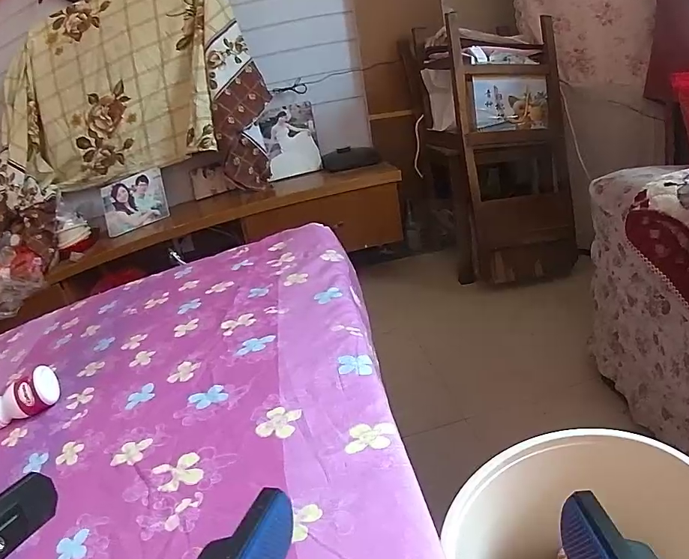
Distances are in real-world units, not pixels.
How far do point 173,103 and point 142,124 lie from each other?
137mm

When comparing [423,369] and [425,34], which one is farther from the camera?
[425,34]

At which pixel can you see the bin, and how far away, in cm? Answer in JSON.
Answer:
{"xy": [594, 442], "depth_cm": 37.3}

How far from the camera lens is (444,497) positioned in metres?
0.761

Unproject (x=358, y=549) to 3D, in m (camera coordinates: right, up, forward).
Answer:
(0.004, -0.157, 0.238)

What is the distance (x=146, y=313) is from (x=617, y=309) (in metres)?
0.860

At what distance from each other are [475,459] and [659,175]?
0.648 metres

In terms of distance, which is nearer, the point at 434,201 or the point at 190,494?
the point at 190,494

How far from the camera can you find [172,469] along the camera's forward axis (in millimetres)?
337

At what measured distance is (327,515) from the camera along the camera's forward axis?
10.50 inches

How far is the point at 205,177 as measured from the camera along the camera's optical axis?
172.8cm

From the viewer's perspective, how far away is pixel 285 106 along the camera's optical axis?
1.699 meters

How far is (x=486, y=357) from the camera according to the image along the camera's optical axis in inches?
44.60

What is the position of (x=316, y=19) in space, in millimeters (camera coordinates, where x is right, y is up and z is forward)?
(-146, 1018, 1593)

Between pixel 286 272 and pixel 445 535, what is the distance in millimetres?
458

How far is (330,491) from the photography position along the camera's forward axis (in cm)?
28.6

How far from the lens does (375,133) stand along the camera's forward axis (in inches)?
69.95

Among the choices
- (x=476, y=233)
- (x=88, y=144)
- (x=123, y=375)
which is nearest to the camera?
(x=123, y=375)
